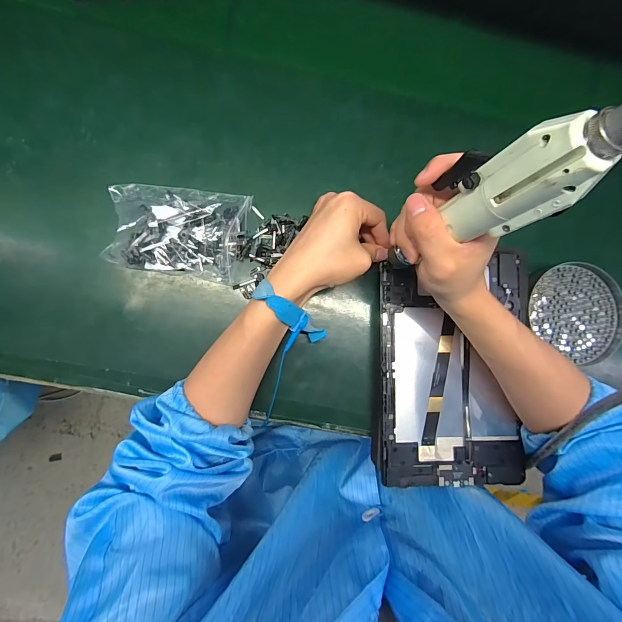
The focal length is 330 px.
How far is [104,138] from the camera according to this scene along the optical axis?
355mm

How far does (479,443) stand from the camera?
1.128 ft

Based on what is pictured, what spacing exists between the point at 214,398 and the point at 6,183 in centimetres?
31.8

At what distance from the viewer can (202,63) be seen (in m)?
0.367

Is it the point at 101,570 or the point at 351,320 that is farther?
the point at 351,320

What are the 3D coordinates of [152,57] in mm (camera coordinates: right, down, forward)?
(-173, -277, 361)

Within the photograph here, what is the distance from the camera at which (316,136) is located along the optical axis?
0.374 meters

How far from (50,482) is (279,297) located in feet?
3.957

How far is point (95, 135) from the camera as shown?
0.355 metres

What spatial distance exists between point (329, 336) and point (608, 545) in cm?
28.0

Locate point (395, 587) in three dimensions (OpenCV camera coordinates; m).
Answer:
(0.063, 0.207, 0.248)

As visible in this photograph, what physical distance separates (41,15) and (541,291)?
0.626m

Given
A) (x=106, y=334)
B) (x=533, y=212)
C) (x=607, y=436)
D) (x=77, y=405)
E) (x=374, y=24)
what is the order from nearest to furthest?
(x=533, y=212) < (x=607, y=436) < (x=106, y=334) < (x=374, y=24) < (x=77, y=405)

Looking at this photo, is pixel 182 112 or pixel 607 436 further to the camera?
pixel 182 112

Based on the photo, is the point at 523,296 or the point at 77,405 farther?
the point at 77,405

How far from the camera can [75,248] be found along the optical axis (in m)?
0.349

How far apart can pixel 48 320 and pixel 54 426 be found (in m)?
0.914

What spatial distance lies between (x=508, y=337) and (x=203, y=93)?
15.74 inches

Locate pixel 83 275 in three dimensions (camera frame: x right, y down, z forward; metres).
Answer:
(-0.241, -0.037, 0.350)

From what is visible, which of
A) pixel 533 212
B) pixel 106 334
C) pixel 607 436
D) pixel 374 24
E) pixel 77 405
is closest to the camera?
pixel 533 212

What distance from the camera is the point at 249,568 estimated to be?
0.238m

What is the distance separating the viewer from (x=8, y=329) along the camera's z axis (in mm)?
340

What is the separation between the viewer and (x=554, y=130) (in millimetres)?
154
